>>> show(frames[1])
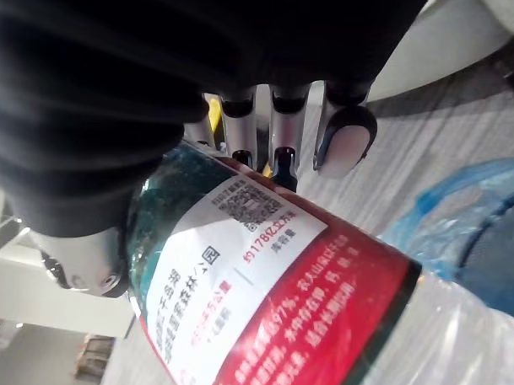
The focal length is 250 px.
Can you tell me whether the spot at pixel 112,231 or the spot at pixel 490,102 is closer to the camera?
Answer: the spot at pixel 112,231
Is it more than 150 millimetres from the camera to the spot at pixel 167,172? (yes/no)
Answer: no
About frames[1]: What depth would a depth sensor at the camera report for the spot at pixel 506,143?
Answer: 477 millimetres
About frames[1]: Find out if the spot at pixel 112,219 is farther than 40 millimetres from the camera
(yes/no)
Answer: yes
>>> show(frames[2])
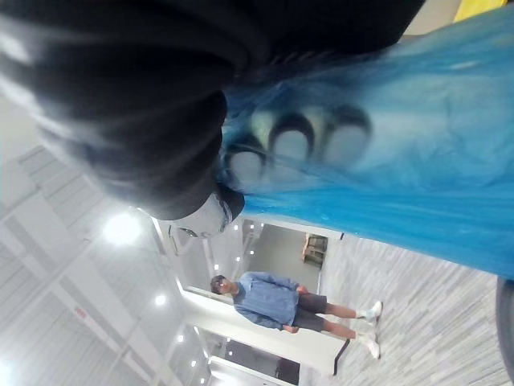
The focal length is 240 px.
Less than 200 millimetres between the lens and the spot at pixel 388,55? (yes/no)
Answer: yes
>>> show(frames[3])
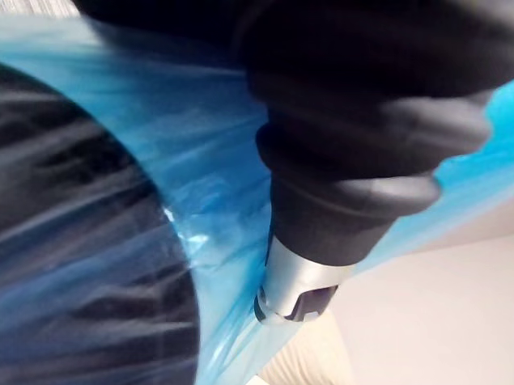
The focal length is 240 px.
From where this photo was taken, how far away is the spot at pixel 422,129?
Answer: 61 millimetres
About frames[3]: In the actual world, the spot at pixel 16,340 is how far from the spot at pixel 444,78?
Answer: 204 millimetres
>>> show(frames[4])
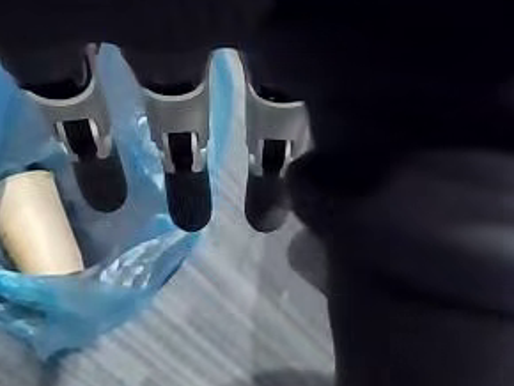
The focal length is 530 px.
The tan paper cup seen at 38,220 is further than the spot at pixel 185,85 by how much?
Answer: 405 millimetres
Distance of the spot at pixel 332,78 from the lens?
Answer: 60 millimetres
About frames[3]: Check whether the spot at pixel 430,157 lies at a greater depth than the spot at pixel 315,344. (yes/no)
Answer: no
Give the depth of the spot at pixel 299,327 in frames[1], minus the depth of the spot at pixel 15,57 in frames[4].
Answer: -46 millimetres
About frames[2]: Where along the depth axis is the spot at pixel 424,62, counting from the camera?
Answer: 67 millimetres
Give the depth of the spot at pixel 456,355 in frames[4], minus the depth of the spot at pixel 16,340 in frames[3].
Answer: -61 millimetres
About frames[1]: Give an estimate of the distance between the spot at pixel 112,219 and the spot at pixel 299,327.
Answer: 56 millimetres
